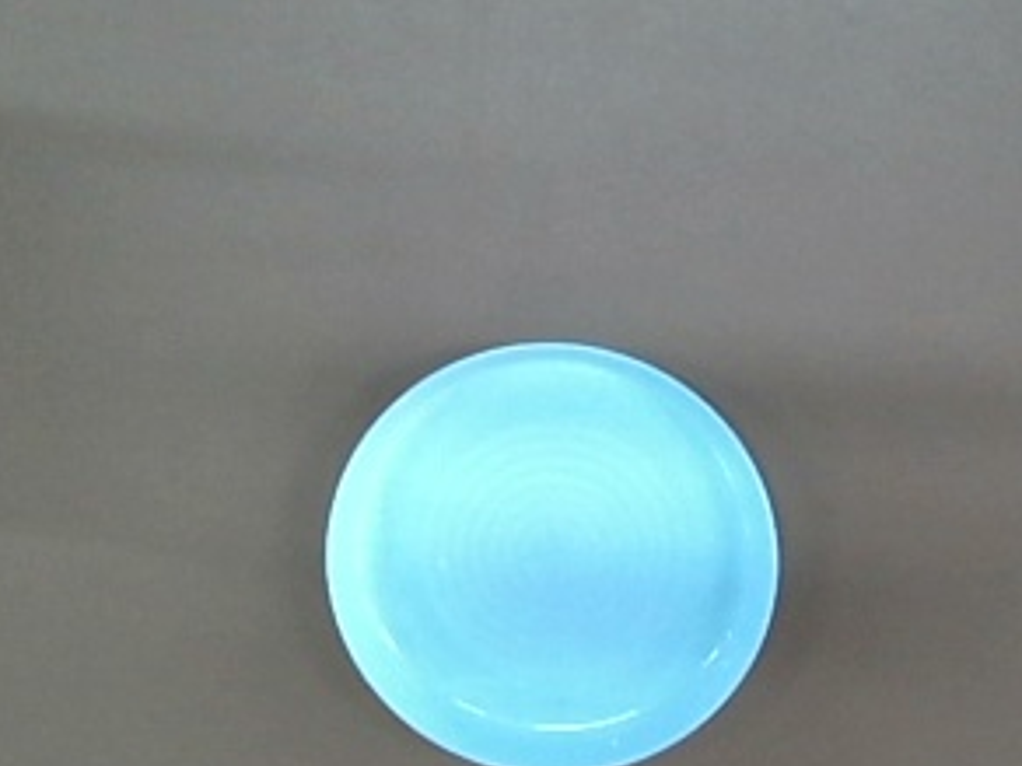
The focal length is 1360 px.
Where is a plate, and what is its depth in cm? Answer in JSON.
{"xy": [547, 529], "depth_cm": 57.1}
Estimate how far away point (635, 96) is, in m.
0.537
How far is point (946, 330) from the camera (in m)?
0.553
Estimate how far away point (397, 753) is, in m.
0.595
